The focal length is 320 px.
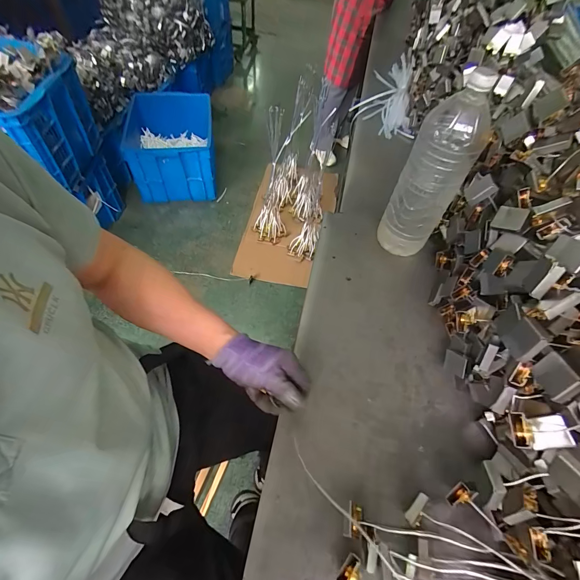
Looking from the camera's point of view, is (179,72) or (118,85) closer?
(118,85)

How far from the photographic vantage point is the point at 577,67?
45.1 centimetres

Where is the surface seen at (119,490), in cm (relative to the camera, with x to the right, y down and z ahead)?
(-15.3, 17.9, 28.5)

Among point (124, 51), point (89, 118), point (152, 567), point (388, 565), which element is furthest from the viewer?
point (124, 51)

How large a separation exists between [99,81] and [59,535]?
70.60 inches

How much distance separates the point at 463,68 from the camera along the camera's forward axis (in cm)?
71.5

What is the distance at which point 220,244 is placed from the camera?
1.623m

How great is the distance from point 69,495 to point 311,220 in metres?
1.612

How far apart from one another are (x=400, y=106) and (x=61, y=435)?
3.554 feet

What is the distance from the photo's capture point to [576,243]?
0.324 m

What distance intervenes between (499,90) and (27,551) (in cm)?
97.9

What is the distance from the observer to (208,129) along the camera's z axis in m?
1.867

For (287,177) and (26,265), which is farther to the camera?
(287,177)

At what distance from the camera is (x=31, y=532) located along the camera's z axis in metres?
0.201

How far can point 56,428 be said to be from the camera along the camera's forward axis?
230 millimetres

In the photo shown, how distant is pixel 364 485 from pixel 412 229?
420 millimetres

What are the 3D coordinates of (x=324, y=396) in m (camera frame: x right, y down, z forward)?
(0.052, 0.160, 0.481)

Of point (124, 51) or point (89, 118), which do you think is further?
point (124, 51)

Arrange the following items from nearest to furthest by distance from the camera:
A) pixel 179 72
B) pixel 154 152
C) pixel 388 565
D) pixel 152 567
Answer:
pixel 388 565 < pixel 152 567 < pixel 154 152 < pixel 179 72

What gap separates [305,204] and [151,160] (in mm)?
784

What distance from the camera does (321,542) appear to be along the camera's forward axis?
38.1 centimetres

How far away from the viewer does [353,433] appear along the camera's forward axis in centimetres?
45.6

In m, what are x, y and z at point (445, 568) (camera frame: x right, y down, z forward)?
(0.171, 0.307, 0.350)
